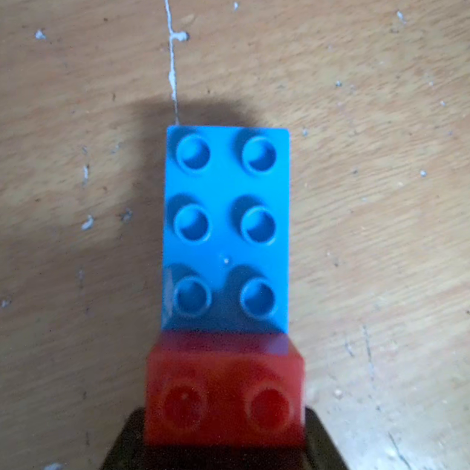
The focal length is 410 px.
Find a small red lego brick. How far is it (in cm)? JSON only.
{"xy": [222, 382], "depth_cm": 7.9}
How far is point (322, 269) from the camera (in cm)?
12.0
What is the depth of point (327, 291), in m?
0.12
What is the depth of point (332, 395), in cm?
11.6
